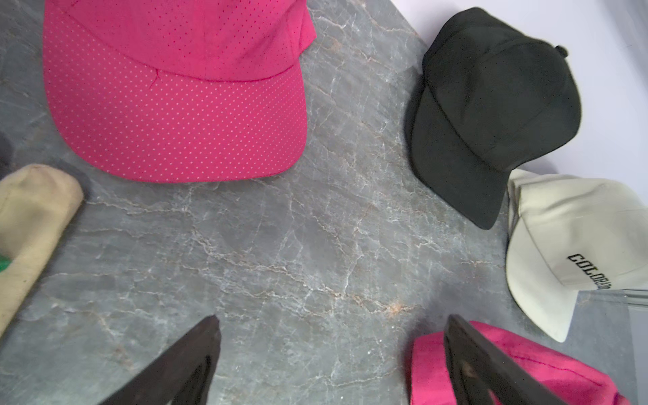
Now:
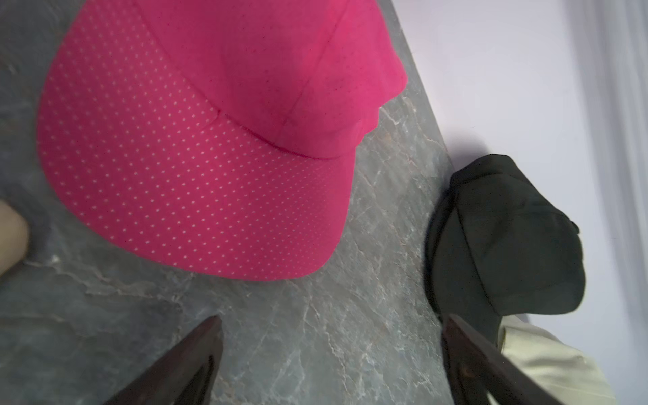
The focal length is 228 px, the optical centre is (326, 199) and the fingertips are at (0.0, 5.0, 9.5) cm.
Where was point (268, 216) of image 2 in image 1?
[222, 134]
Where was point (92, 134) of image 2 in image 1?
[86, 117]
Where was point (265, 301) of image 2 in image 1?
[253, 202]
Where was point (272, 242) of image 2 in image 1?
[232, 152]
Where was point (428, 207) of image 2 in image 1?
[402, 97]
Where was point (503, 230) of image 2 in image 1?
[473, 84]
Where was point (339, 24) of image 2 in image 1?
out of view
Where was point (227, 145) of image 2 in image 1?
[172, 92]
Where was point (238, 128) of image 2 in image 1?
[175, 77]
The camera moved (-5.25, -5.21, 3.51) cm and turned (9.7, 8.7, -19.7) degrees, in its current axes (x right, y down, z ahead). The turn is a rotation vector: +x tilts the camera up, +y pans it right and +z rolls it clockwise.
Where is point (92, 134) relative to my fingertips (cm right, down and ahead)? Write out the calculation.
Match in image 1: (86, 117)
Lens distortion: small
Corrected for the turn = (86, 117) rotated by (-9.7, -8.7, 19.7) degrees = (68, 60)
Parallax in y = 60 − 134 = -74 px
Pixels from centre = 60 − 199 = -139 px
Depth = (focal length × move down − pixels from centre × move ahead) / parallax = (228 × (-5.21) − (-139) × 3.51) / (-74) = (-1187.88 − (-487.89)) / (-74) = -699.99 / (-74) = 9.5 cm
Right of the camera ≈ -9.8 cm
Down from the camera ≈ -2.5 cm
Offset = (right, down, depth) − fingertips = (-9.8, -2.5, 9.5) − (0.0, 5.0, 9.5) = (-9.8, -7.5, 0.0) cm
Between the fingers? no
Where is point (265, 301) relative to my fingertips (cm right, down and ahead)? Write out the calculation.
Match in image 1: (253, 202)
Lens distortion: small
Corrected for the turn = (253, 202) rotated by (-9.7, -8.7, 19.7) degrees = (209, 209)
Parallax in y = 209 − 301 = -92 px
Pixels from centre = 209 − 199 = 10 px
Depth = (focal length × move down − pixels from centre × move ahead) / parallax = (228 × (-5.21) − 10 × 3.51) / (-92) = (-1187.88 − 35.1) / (-92) = -1222.98 / (-92) = 13.3 cm
Right of the camera ≈ -3.6 cm
Down from the camera ≈ 5.6 cm
Offset = (right, down, depth) − fingertips = (-3.6, 5.6, 13.3) − (0.0, 5.0, 9.5) = (-3.6, 0.6, 3.8) cm
Between the fingers? no
